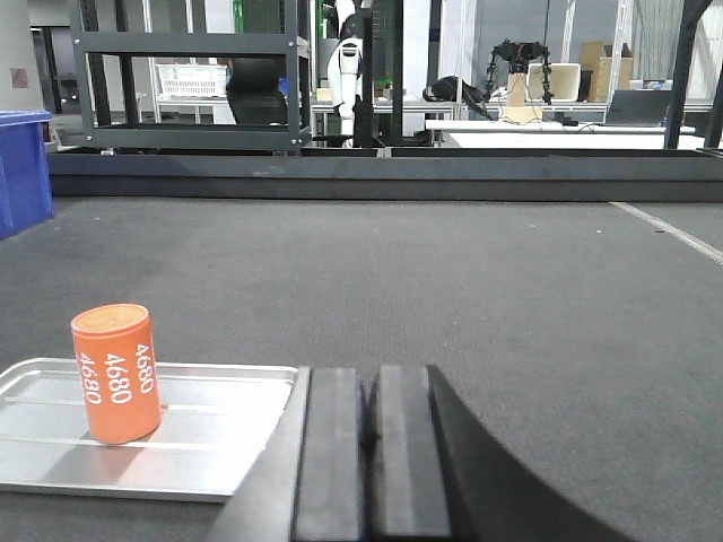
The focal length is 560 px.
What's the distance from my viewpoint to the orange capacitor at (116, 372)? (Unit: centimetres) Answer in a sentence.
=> The z-distance from the camera to the orange capacitor at (116, 372) is 36.2 cm.
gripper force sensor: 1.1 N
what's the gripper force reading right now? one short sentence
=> The gripper force sensor reads 1.1 N.
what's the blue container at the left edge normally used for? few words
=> storing or carrying items
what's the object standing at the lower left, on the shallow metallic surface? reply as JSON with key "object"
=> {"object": "orange cylinder with white 4680 markings"}
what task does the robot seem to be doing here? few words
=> picking or placing a cylinder
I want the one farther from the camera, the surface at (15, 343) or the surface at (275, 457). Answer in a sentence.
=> When the surface at (15, 343) and the surface at (275, 457) are compared by camera distance, the farther is the surface at (15, 343).
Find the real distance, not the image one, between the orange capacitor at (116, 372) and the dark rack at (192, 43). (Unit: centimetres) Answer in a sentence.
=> The segment joining the orange capacitor at (116, 372) and the dark rack at (192, 43) has a length of 145.9 cm.
